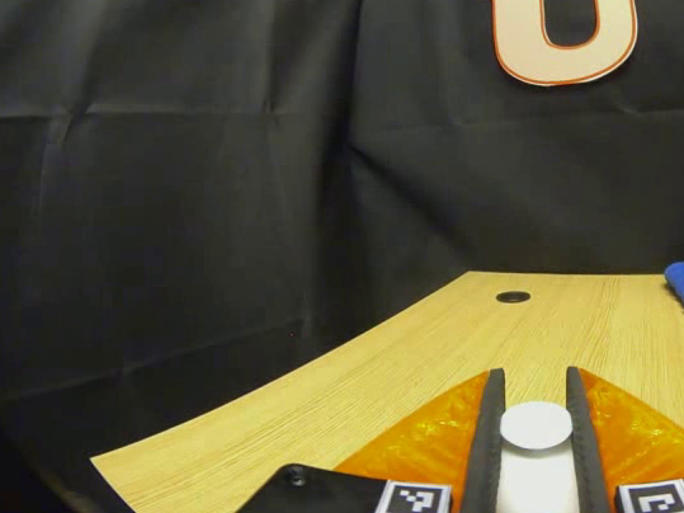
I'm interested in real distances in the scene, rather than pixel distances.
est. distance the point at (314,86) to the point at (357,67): 0.18 meters
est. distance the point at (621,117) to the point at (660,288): 0.33 meters
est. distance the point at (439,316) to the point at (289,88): 0.51 meters
